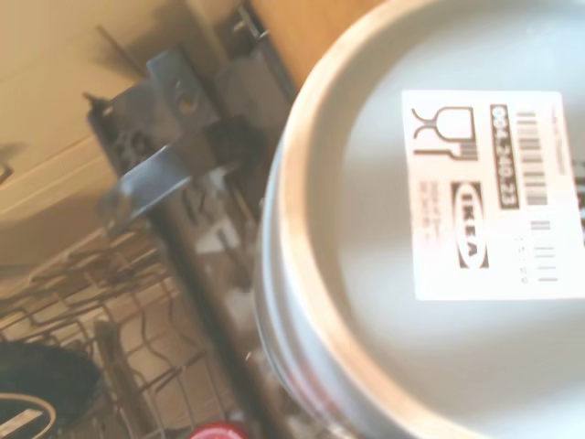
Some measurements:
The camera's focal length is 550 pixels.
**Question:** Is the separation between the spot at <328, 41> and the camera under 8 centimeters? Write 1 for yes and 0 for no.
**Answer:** 0

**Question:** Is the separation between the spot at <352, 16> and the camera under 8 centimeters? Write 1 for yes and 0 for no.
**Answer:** 0

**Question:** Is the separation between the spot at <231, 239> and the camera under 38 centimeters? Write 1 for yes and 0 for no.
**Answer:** 1

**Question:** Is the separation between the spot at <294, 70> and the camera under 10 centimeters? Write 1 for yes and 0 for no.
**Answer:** 0

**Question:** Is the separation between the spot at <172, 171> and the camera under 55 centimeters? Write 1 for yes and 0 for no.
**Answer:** 1

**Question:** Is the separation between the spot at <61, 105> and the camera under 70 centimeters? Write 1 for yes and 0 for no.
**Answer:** 1

